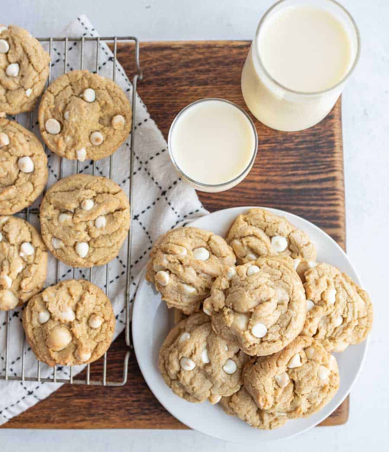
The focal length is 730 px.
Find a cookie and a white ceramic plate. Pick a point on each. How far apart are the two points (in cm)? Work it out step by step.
Cookie: pixel (258, 305), depth ≈ 57.9 cm
White ceramic plate: pixel (206, 413), depth ≈ 64.8 cm
Offset across the image ≈ 11.0 cm
Depth offset = 64.8 - 57.9 = 6.9 cm
Total distance = √(offset across the image² + depth offset²) = √(11.0² + 6.9²) = 13.0 cm
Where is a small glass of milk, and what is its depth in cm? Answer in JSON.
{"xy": [212, 144], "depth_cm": 64.0}
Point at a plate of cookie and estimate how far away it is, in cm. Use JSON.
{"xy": [250, 324], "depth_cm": 57.8}
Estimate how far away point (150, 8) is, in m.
0.756
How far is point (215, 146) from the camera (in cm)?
64.0
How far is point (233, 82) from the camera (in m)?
0.687
